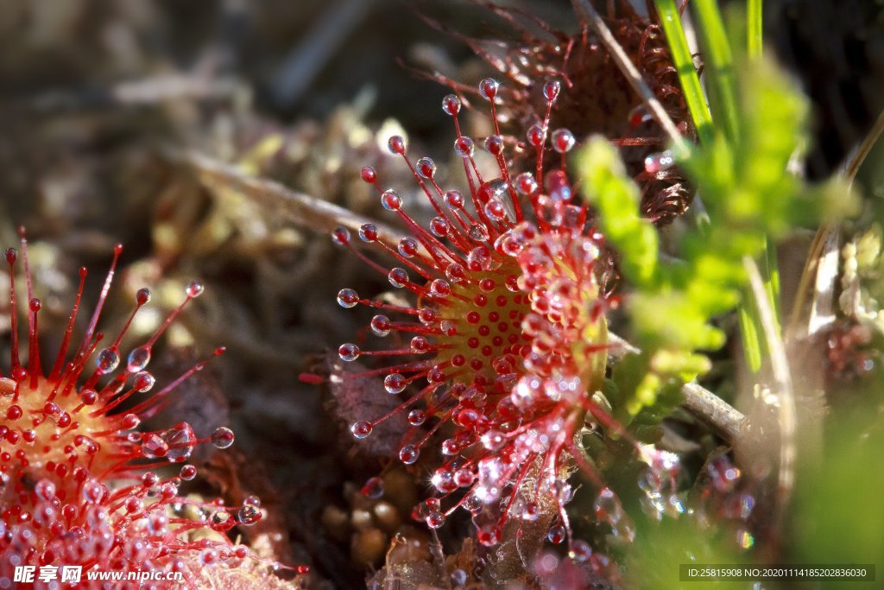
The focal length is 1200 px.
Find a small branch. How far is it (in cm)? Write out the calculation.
Pixel: (280, 196)
Opposite edges: (162, 152), (398, 241)
Apparent span = sqrt((398 - 162)^2 + (241 - 152)^2) = 252 px
Physical span: about 1.0 cm
Distance from the camera = focal length * physical span / apparent span = 1200 * 1.0 / 252 = 4.8 cm
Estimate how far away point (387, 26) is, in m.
0.064
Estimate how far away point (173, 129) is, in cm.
5.9
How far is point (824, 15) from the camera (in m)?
0.048
